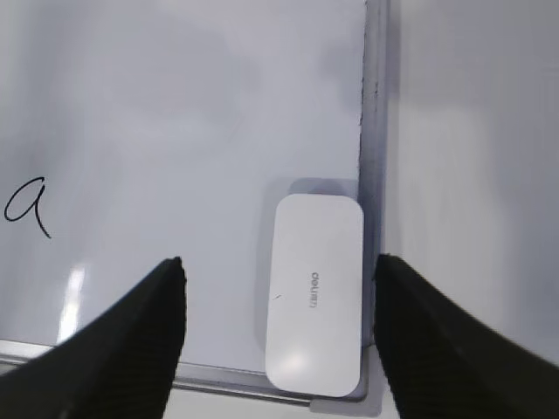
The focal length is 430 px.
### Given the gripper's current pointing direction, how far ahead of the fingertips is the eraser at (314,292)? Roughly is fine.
Approx. 13 centimetres.

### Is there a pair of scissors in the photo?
No, there isn't.

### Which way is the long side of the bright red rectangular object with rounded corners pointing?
The rectangular object with rounded corners is white, not red, and its long side runs roughly up and down the photo.

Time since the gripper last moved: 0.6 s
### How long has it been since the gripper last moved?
0.6 s

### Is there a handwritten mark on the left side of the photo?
Yes, there is a curved handwritten mark on the left.

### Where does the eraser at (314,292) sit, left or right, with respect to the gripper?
Right.

